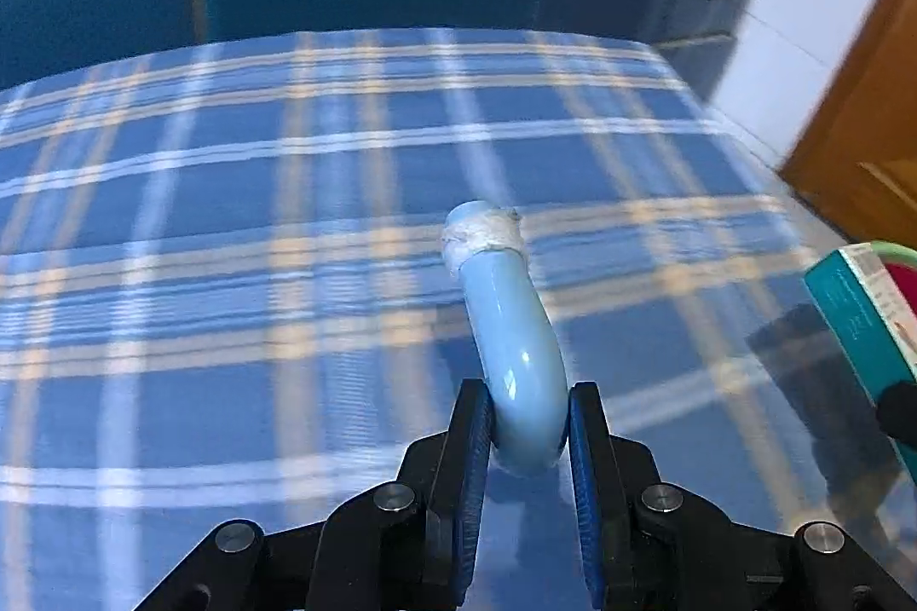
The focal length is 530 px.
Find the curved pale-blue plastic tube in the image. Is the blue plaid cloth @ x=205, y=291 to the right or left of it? left
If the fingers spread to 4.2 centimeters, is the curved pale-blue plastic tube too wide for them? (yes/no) no
